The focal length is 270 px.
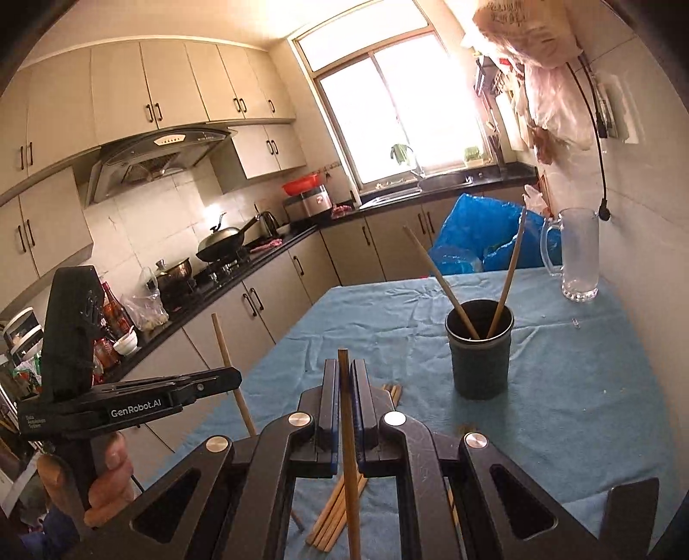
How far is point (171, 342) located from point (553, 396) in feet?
3.740

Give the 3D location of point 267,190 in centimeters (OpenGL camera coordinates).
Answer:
(-61.7, 92.5, -206.7)

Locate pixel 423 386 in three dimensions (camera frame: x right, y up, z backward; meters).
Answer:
(0.115, -0.120, -0.334)

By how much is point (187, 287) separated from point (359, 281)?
3.726 feet

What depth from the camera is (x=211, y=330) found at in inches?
41.43

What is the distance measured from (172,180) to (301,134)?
1.173m

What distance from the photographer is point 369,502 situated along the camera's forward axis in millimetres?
212

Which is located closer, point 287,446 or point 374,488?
point 287,446

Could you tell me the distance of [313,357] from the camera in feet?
1.594

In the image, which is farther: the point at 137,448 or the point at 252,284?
the point at 252,284

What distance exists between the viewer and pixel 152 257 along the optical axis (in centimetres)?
125.6

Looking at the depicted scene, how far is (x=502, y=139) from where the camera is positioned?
1254 millimetres

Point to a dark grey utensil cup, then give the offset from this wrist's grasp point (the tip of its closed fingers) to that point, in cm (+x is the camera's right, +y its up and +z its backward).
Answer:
(479, 353), offset (14.3, -2.1, -11.4)

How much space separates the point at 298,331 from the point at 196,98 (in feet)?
5.180

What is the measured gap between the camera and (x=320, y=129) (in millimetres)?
1874

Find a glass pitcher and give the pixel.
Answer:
(579,254)

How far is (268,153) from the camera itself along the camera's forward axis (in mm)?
1715

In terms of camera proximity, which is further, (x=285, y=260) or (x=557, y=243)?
(x=285, y=260)

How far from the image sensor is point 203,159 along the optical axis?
4.847 feet
